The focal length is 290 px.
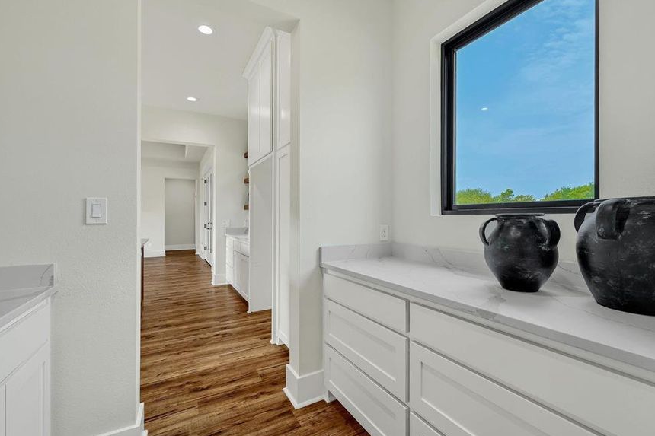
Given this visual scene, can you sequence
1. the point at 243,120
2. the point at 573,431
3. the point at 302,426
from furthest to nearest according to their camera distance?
the point at 243,120, the point at 302,426, the point at 573,431

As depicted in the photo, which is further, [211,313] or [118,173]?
[211,313]

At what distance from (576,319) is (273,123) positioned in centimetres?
243

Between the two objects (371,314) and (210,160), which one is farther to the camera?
(210,160)

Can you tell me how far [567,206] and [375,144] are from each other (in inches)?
45.1

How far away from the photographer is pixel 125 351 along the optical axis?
1.39m

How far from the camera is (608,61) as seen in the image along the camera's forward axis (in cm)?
109

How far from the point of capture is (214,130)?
4821 mm

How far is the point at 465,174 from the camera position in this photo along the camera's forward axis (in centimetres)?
176

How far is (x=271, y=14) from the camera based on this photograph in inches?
67.6

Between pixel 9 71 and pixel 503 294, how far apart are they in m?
2.15

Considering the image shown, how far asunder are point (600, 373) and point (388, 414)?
2.97 feet

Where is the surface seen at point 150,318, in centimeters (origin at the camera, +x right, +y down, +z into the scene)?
(-195, 111, 323)

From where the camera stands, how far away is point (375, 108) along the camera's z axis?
2018mm

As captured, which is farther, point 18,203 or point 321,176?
point 321,176

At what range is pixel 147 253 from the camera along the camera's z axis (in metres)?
7.77

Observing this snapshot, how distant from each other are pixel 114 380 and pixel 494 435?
5.22 ft

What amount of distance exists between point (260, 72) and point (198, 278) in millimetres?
3794

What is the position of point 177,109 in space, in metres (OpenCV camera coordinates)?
(-2.38, -1.72, 4.60)

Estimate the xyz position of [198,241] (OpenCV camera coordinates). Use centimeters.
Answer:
(-382, 69, 864)

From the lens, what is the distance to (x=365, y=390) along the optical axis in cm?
144

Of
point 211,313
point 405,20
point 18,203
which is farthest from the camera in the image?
point 211,313

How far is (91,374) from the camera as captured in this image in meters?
1.34
